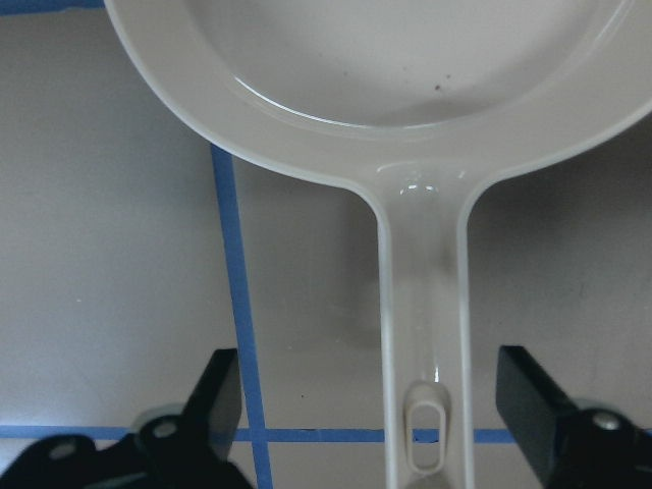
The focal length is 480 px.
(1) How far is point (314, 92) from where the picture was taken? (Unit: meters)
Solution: It's roughly 0.220 meters from the lens.
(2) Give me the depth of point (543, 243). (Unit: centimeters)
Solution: The camera is 24.1 centimeters from point (543, 243).
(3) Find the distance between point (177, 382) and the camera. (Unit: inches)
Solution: 11.1 inches, roughly.
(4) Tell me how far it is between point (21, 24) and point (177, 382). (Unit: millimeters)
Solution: roughly 202 millimeters
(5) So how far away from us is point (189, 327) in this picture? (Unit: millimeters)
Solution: Around 270 millimeters.
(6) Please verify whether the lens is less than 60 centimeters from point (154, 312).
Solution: yes
